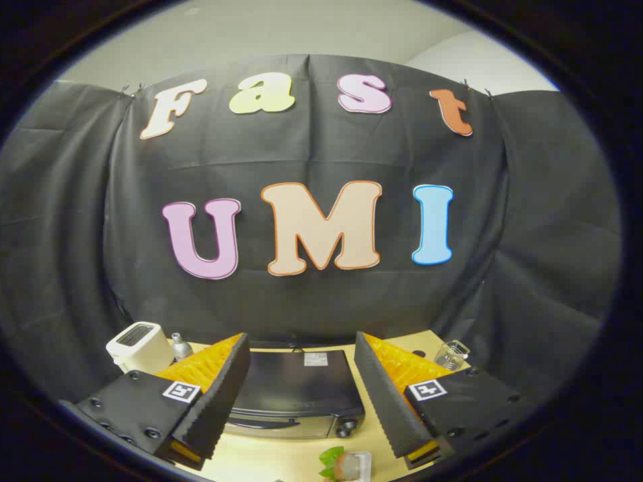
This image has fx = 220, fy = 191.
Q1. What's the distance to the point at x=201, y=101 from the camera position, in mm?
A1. That's 566 mm.

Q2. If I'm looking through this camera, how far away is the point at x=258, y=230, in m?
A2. 0.648 m from the camera.

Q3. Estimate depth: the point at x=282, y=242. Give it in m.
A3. I'd estimate 0.649 m.

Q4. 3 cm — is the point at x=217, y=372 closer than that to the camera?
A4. No

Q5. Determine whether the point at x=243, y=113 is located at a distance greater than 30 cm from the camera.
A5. Yes

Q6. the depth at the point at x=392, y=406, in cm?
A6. The depth is 6.1 cm.

